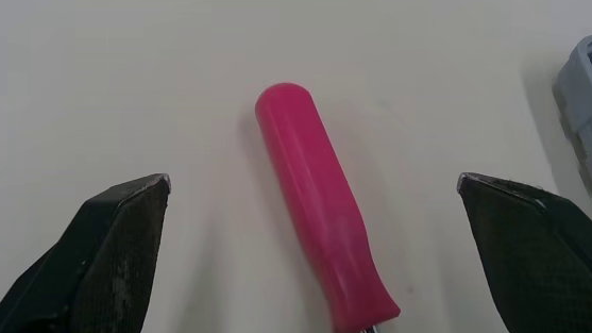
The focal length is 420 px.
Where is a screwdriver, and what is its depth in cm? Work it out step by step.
Position in the image: (322, 201)
Edges: (307, 256), (365, 233)
Apparent size = √((365 - 307)² + (256 - 233)²) = 62 px
True size ≈ 2.0 cm
Distance from the camera = focal length · true size / apparent size = 420 · 2.0 / 62 = 13.5 cm
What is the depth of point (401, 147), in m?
0.169
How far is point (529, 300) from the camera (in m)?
0.074
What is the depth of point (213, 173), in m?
0.158
